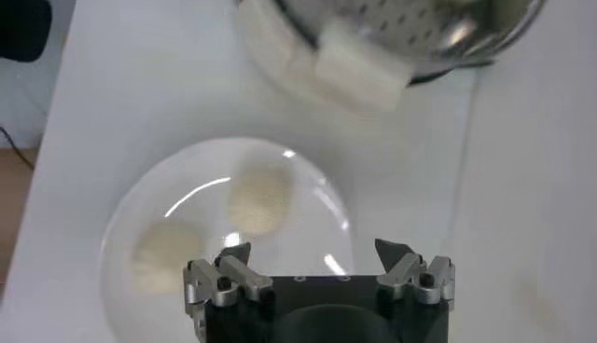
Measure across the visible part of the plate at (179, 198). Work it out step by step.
Actual span ≈ 29.0 cm
Opposite edges: (101, 285), (329, 183)
Span in the image = sqrt((329 - 101)^2 + (285 - 183)^2) = 250 px
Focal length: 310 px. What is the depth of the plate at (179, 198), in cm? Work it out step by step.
Depth = focal length * actual span / span in the image = 310 * 29.0 / 250 = 36.0 cm
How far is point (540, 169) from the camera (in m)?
0.412
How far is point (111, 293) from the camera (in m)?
0.335
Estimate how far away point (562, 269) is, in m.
0.368
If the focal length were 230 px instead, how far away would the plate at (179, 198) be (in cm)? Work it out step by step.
Depth = focal length * actual span / span in the image = 230 * 29.0 / 250 = 26.7 cm
